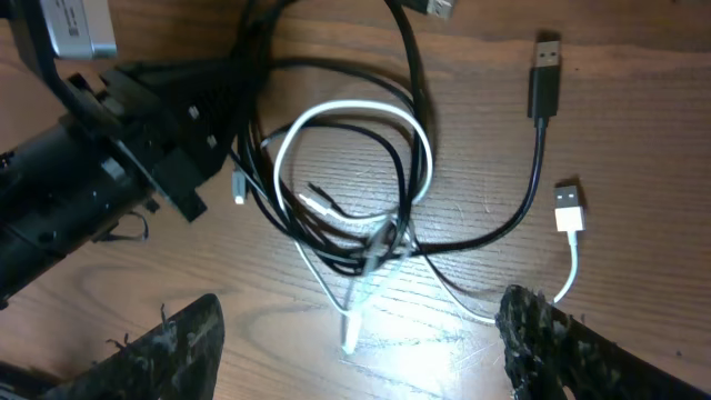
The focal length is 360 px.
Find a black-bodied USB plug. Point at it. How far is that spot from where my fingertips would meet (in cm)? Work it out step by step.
Where the fingertips would meet: pixel (351, 330), depth ≈ 9.5 cm
Black-bodied USB plug: pixel (544, 83), depth ≈ 19.5 cm
Ahead = object depth - fingertip depth = 19.5 - 9.5 = 10.0 cm
Right of the fingertips ≈ 10.5 cm
Down from the fingertips ≈ -9.7 cm
Straight-line distance = sqrt(ahead^2 + right^2 + down^2) = sqrt(10.0^2 + 10.5^2 + (-9.7)^2) = 17.4 cm
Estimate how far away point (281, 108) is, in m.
0.252
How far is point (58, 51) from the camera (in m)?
0.147
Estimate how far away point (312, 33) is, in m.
0.230
